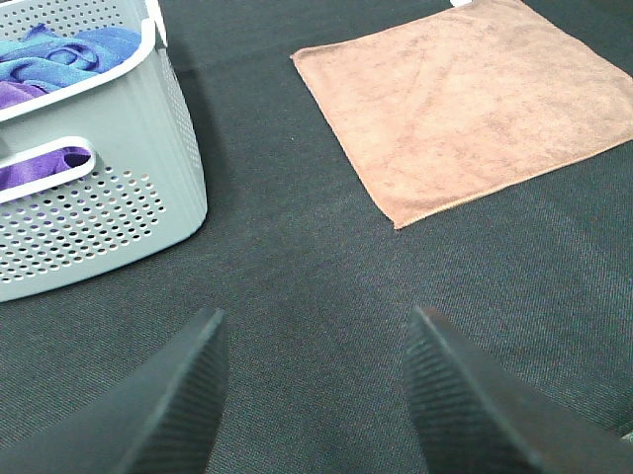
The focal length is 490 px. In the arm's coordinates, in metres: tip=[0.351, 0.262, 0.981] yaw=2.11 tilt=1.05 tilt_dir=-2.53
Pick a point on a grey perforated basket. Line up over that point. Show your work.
Grey perforated basket: at (130, 197)
Spot straight below the gripper: below the picture
Offset right in the picture ≈ -0.163 m
Offset up in the picture ≈ 0.206 m
Picture right, in the arm's axes = (cos(yaw), sin(yaw)) = (cos(2.11), sin(2.11)) = (-0.513, 0.858)
Picture up, in the arm's axes = (-sin(yaw), cos(yaw)) = (-0.858, -0.513)
Move = offset right × picture right + offset up × picture up = -0.163 × (-0.513, 0.858) + 0.206 × (-0.858, -0.513) = (-0.093, -0.246) m
New position = tip + move = (0.351, 0.262) + (-0.093, -0.246) = (0.258, 0.016) m
Length of the move = √((-0.093)² + (-0.246)²) = 0.263 m
Lined up already (within 0.02 m)? 0.263 ≥ 0.02, so no
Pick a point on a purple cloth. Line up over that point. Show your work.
Purple cloth: at (30, 168)
Spot straight below the gripper: below the picture
Offset right in the picture ≈ -0.213 m
Offset up in the picture ≈ 0.195 m
Picture right, in the arm's axes = (cos(yaw), sin(yaw)) = (cos(2.11), sin(2.11)) = (-0.513, 0.858)
Picture up, in the arm's axes = (-sin(yaw), cos(yaw)) = (-0.858, -0.513)
Move = offset right × picture right + offset up × picture up = -0.213 × (-0.513, 0.858) + 0.195 × (-0.858, -0.513) = (-0.058, -0.283) m
New position = tip + move = (0.351, 0.262) + (-0.058, -0.283) = (0.293, -0.021) m
Length of the move = √((-0.058)² + (-0.283)²) = 0.289 m
Lined up already (within 0.02 m)? 0.289 ≥ 0.02, so no
